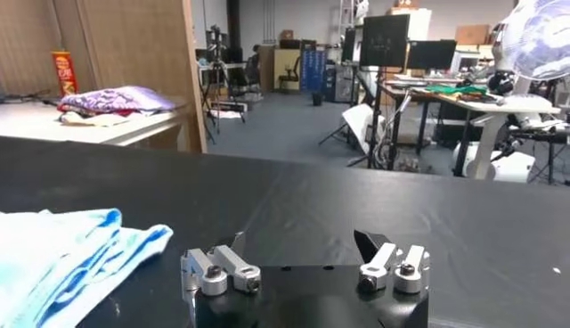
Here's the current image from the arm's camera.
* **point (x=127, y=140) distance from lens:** 90.9cm
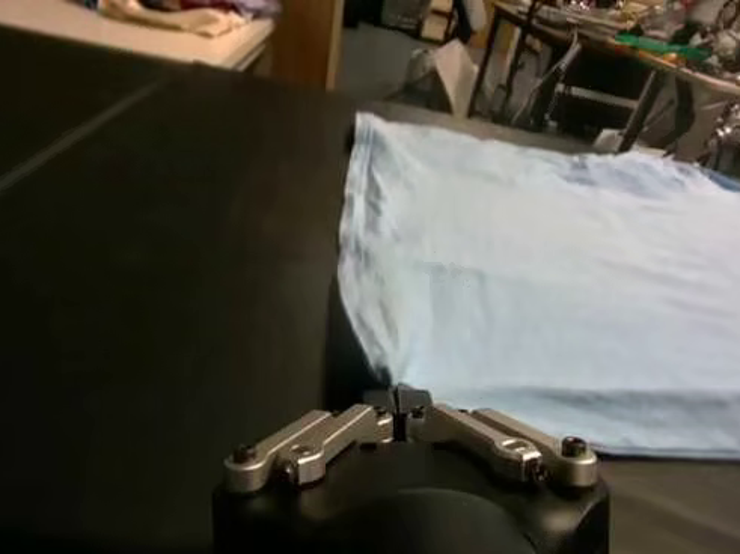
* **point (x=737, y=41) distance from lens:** 215.9cm
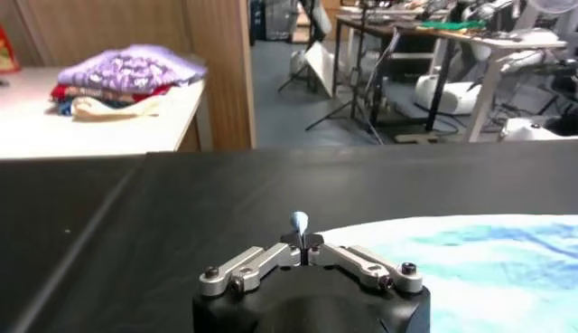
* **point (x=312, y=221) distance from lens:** 33.6cm
